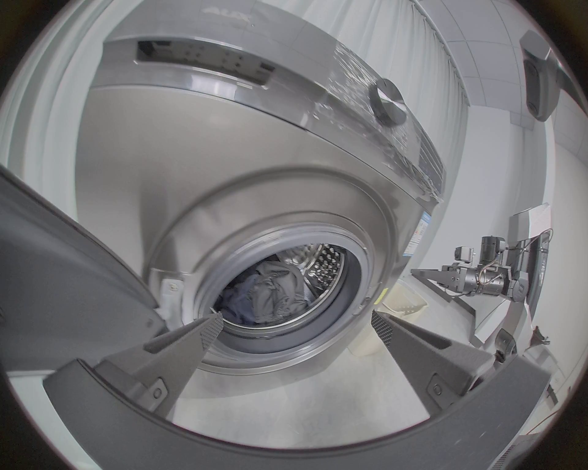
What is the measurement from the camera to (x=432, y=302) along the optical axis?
1.370 m

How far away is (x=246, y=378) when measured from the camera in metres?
0.310

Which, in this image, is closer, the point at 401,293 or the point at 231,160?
the point at 231,160

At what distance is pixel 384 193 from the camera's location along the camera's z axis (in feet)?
0.663

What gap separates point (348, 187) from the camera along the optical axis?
18.0 centimetres

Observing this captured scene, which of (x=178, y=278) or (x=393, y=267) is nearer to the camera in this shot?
(x=178, y=278)

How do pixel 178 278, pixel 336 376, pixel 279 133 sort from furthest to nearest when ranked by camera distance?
pixel 336 376
pixel 178 278
pixel 279 133

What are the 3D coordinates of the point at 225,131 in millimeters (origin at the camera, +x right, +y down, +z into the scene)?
(-53, -81, 105)

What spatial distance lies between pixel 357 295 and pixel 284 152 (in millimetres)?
307

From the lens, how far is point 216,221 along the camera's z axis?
5.61 inches

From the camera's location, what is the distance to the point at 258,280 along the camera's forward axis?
426 mm

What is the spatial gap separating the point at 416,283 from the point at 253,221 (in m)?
2.404

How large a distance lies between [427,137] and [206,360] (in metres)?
0.581

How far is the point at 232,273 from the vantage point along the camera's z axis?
169 mm

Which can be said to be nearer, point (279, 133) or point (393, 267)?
point (279, 133)

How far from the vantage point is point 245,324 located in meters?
0.364

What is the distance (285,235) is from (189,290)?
13.3cm

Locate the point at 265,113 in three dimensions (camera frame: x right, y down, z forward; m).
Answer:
(-0.022, -0.098, 0.108)

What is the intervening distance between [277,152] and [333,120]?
0.062m

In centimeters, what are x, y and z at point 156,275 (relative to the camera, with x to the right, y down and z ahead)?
(-14.9, 4.5, 13.9)

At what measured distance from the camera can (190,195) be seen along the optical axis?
0.119m

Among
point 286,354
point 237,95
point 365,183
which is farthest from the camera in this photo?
point 286,354
